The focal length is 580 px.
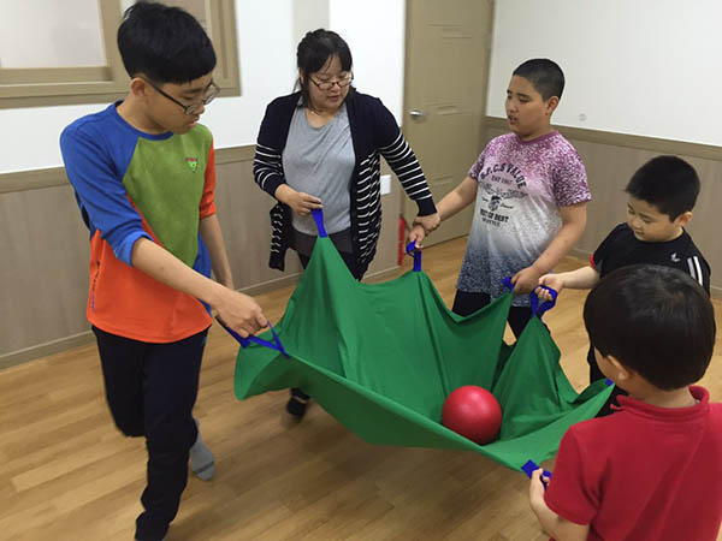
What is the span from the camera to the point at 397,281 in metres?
1.97

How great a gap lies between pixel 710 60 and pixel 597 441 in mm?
3005

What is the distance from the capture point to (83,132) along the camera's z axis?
3.81 ft

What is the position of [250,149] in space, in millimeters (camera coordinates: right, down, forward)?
(-561, -616, 2973)

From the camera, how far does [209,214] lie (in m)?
1.53

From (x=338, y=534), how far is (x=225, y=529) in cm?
32

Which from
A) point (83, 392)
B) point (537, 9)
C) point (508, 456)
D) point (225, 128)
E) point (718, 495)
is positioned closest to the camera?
point (718, 495)

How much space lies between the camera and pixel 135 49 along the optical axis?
1105mm

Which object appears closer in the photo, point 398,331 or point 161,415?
point 161,415

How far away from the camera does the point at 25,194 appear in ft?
7.82

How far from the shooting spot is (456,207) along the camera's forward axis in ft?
6.59

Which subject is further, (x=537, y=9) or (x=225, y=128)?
(x=537, y=9)

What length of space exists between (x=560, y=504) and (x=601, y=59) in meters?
3.26

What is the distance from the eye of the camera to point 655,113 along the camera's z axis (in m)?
3.30

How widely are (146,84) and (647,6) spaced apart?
3061mm

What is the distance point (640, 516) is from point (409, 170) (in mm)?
1368

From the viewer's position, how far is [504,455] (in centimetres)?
132

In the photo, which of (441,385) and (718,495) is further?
(441,385)

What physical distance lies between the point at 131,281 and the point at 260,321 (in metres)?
0.32

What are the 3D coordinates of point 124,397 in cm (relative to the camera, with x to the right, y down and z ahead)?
(-57, 30, 140)

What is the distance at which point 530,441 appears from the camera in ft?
4.60

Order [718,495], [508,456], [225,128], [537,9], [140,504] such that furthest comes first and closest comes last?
[537,9] → [225,128] → [140,504] → [508,456] → [718,495]

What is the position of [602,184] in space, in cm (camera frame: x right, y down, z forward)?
(150, -54, 363)
